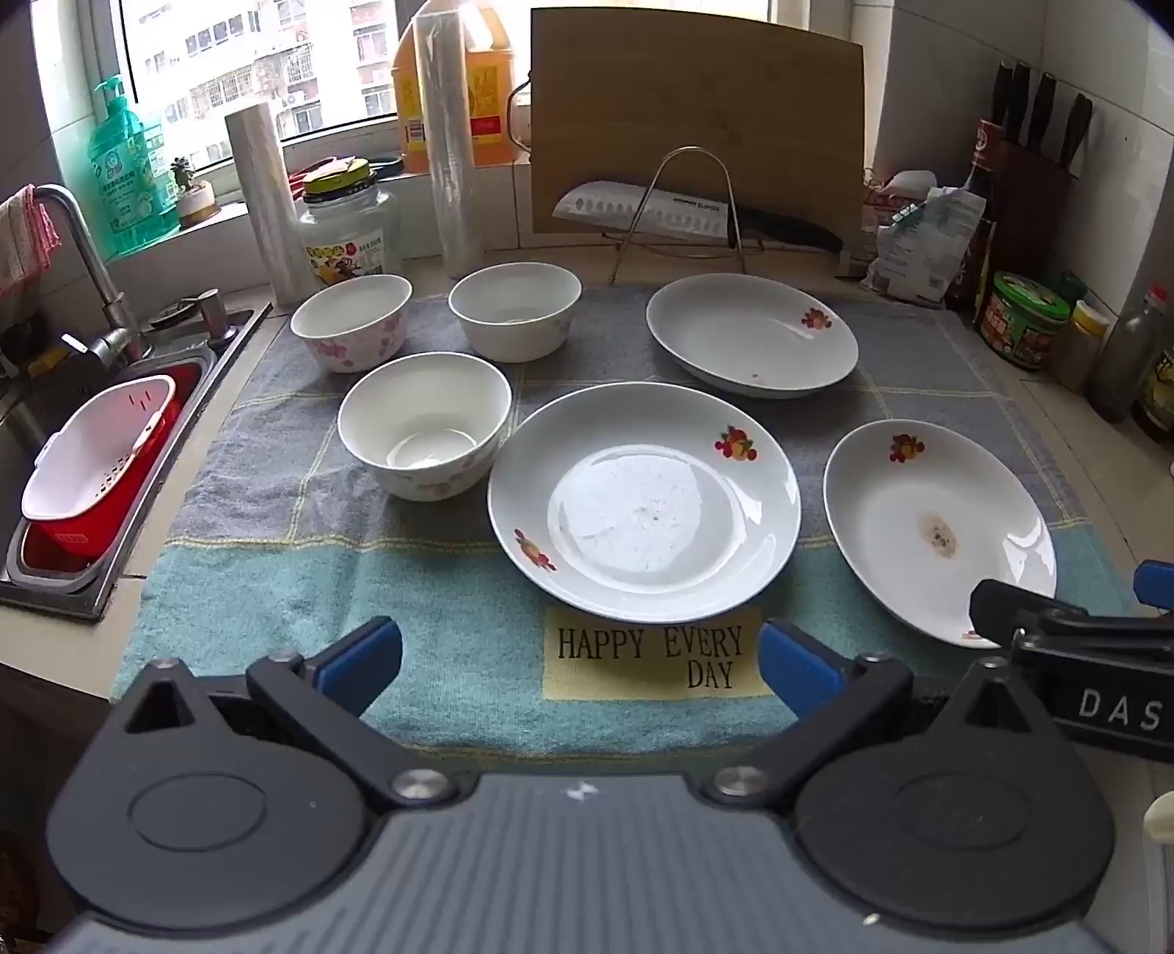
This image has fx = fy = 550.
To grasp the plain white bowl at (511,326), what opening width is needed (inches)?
Something like 3.7 in.

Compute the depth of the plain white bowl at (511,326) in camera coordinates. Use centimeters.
It's about 38.9 cm away.

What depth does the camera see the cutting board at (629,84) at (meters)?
It's 0.425 m away.

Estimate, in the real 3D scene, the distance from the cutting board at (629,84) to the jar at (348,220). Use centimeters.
Roughly 31.1 cm.

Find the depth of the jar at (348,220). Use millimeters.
The depth is 466 mm.

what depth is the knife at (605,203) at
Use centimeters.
Looks like 48.4 cm.

